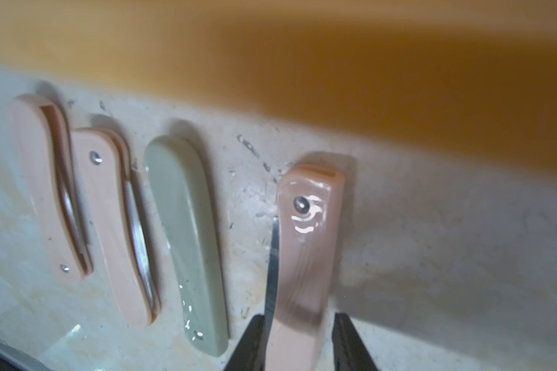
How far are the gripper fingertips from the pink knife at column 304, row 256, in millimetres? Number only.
27
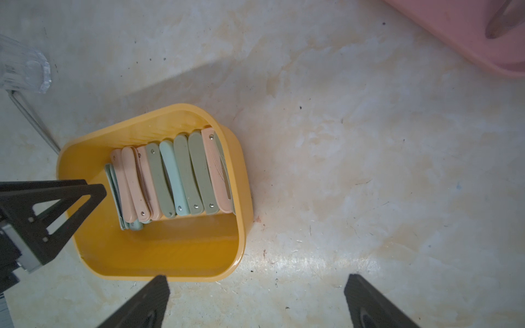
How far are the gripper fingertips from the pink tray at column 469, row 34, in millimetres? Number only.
224
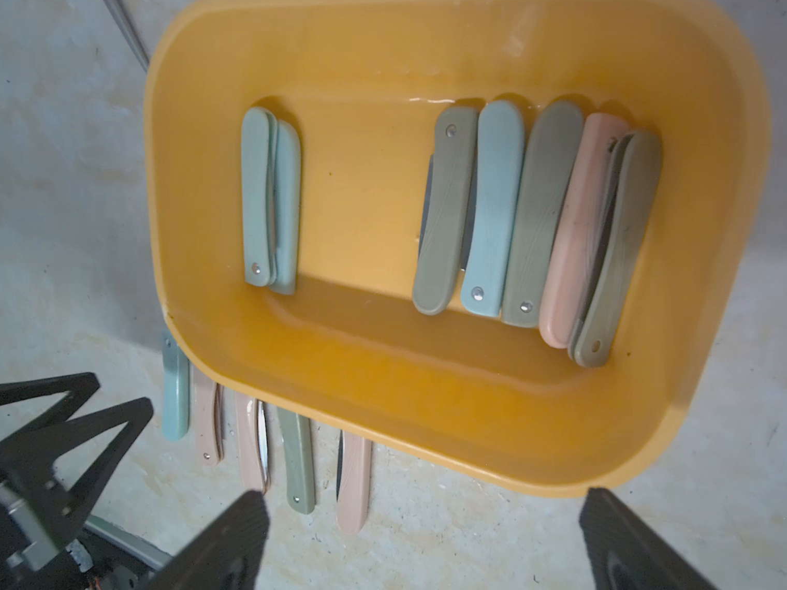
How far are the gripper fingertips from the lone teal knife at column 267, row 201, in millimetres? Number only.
177
